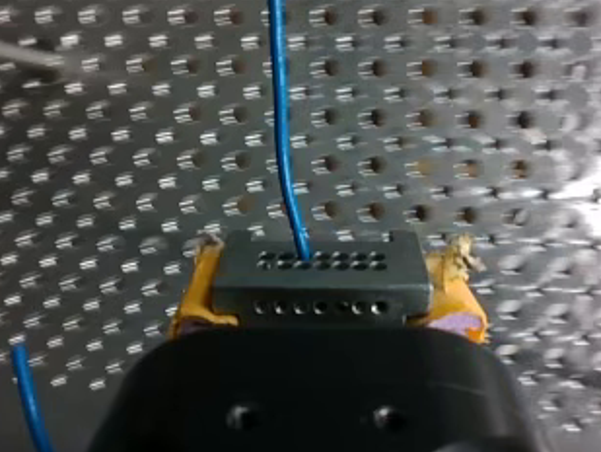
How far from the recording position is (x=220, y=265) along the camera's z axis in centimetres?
12.0

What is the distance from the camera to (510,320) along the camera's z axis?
0.249 m

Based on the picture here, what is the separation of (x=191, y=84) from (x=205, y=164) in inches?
1.36

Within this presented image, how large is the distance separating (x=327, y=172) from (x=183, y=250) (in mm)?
75

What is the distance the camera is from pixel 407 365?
3.10 inches

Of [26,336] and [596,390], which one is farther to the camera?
[26,336]

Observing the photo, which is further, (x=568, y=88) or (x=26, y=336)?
(x=26, y=336)

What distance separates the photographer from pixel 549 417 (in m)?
0.254

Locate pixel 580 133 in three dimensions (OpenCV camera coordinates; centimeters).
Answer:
(11.3, -3.7, 23.3)

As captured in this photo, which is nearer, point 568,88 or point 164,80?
point 568,88

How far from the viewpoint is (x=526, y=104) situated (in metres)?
0.234

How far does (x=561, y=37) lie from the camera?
0.228 metres

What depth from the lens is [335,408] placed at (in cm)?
7.3

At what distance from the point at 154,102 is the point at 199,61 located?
1.06 inches

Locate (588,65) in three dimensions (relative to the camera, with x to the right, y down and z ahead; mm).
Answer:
(114, -63, 228)

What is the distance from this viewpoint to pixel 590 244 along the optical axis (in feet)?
0.785

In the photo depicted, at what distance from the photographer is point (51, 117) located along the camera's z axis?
0.872 ft

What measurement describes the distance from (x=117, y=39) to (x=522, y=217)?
0.189 meters

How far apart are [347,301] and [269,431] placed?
1.74 inches

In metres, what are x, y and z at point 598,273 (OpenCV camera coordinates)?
(0.124, 0.020, 0.241)

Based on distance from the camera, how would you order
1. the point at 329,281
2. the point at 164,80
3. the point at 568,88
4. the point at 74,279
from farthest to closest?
the point at 74,279 > the point at 164,80 > the point at 568,88 > the point at 329,281

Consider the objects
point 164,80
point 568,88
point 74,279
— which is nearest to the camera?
point 568,88

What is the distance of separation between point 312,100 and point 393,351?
0.180 metres
